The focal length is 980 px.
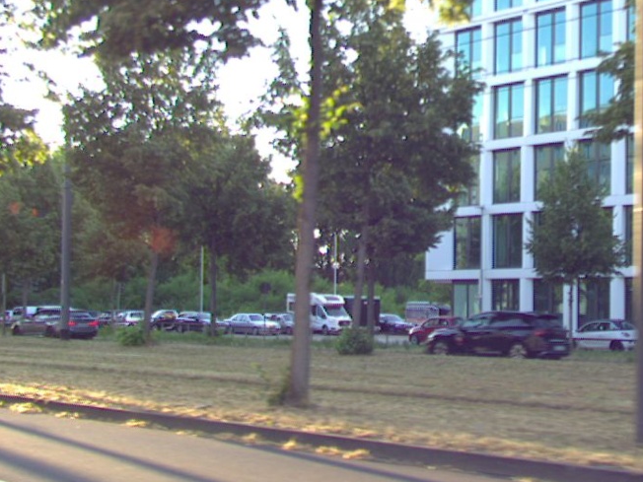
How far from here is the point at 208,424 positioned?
1090cm

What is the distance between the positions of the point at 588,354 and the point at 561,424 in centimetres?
1442

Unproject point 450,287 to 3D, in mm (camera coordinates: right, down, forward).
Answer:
(7261, 2530, 54749)

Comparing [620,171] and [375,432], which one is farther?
[620,171]

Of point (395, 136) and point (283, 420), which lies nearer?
point (283, 420)

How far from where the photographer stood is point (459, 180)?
27149mm

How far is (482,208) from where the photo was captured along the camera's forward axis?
52.8 meters

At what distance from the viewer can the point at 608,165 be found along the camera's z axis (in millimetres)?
47133

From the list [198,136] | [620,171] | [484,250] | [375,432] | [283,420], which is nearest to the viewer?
[375,432]

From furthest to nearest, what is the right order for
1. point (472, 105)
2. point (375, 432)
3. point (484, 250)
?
point (484, 250) > point (472, 105) > point (375, 432)

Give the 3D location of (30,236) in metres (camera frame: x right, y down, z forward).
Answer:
(-11.79, -0.15, 41.58)

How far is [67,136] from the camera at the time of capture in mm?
33181

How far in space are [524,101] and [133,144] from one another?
26.3 metres

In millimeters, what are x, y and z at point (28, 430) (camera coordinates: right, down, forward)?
(-3379, 2144, 11715)

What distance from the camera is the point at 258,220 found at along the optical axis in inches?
1856

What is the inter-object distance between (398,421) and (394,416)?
507mm

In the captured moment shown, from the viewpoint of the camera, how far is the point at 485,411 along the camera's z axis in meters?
12.6

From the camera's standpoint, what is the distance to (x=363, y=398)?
14594 millimetres

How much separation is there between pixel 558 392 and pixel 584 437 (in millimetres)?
6488

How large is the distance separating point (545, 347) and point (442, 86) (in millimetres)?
7796

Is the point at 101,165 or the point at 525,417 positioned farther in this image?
the point at 101,165

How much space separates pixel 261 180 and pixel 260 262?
13.4 ft

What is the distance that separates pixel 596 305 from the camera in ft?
156
